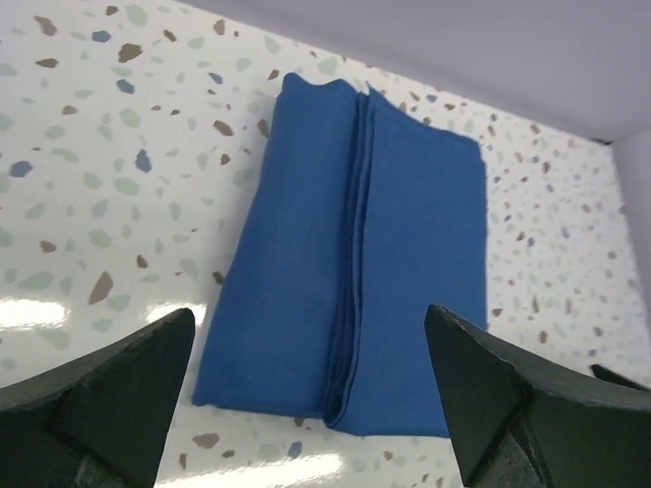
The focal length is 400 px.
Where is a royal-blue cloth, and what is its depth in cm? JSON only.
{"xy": [364, 231], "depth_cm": 34.4}
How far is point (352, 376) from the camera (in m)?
0.306
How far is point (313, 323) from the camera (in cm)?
32.7
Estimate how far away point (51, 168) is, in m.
0.319
